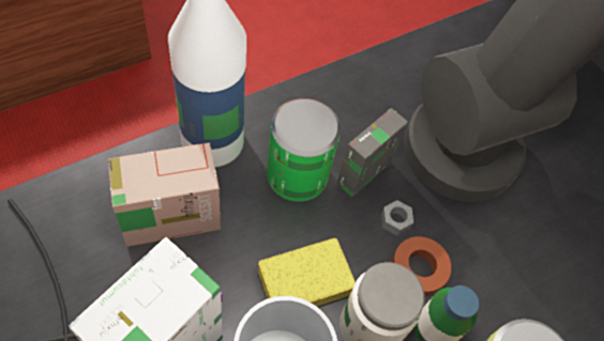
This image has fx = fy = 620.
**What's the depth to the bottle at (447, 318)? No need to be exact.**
About 0.60 m.

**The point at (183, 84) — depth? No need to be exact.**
About 0.61 m.

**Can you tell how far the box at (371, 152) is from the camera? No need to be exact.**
About 0.67 m.

